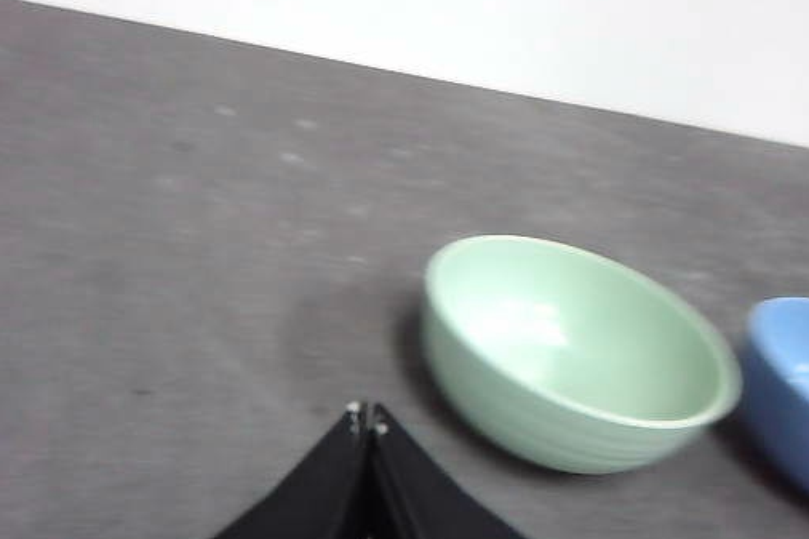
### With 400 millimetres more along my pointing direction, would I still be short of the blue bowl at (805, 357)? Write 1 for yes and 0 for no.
0

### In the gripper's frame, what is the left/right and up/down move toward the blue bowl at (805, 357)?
Shift 242 millimetres to the right and 108 millimetres down.

